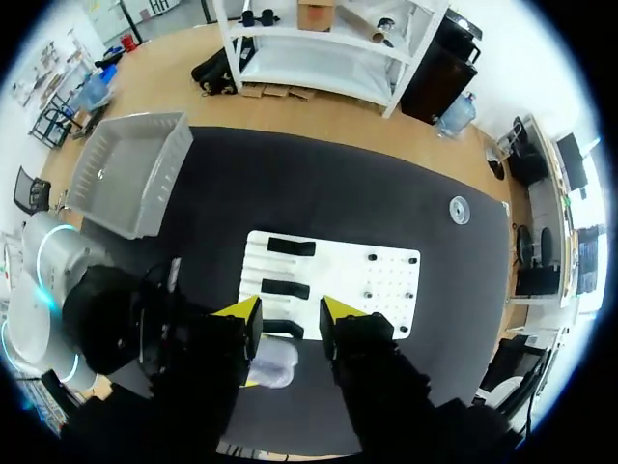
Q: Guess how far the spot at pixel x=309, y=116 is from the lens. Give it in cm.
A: around 123.0 cm
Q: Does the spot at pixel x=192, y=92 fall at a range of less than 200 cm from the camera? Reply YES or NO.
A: YES
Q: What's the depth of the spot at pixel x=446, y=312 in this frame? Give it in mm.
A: around 298 mm
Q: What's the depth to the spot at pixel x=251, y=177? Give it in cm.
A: around 34.3 cm
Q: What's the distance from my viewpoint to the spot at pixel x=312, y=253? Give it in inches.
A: around 10.9 in
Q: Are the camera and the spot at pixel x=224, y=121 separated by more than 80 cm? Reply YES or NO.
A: YES
